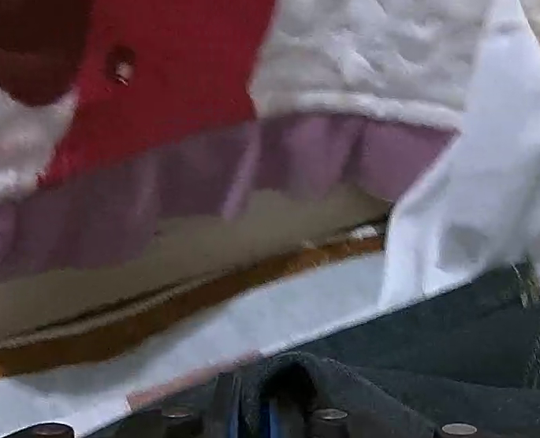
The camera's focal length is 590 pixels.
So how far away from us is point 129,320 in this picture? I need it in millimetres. 286
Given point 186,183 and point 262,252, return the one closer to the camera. point 186,183
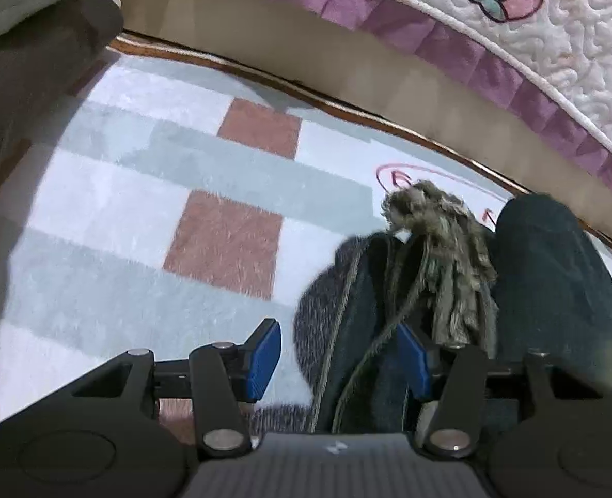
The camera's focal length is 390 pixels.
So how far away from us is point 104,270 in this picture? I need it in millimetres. 205
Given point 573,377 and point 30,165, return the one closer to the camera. point 573,377
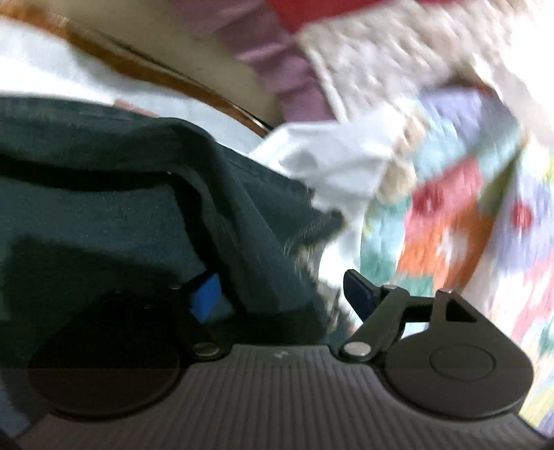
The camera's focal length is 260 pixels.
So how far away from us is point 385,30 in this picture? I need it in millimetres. 177
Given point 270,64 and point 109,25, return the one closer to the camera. point 109,25
